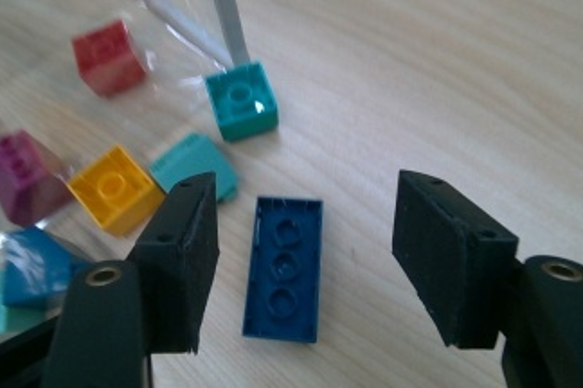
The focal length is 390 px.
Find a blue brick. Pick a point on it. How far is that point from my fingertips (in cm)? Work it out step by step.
Where the fingertips would meet: pixel (303, 195), depth ≈ 11.2 cm
Blue brick: pixel (281, 268), depth ≈ 17.9 cm
Ahead = object depth − fingertip depth = 17.9 − 11.2 = 6.7 cm
Right of the fingertips ≈ -0.5 cm
Down from the fingertips ≈ 3.7 cm
Straight-line distance = √(ahead² + right² + down²) = √(6.7² + (-0.5)² + 3.7²) = 7.7 cm
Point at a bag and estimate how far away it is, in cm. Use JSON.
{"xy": [24, 76], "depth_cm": 24.6}
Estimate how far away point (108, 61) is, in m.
0.218
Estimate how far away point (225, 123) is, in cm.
19.8
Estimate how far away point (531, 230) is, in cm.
18.8
